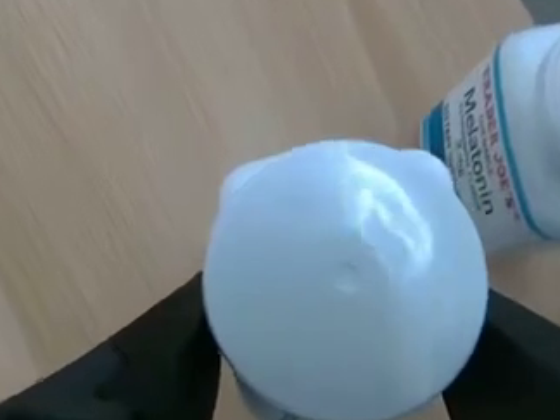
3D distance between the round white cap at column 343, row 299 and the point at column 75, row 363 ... 3.4 cm
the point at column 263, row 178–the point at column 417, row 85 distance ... 12.9 cm
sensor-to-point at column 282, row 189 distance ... 7.7 cm
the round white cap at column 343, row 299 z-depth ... 7.3 cm
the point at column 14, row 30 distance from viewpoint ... 18.0 cm
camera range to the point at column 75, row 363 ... 6.8 cm
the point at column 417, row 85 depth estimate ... 19.2 cm
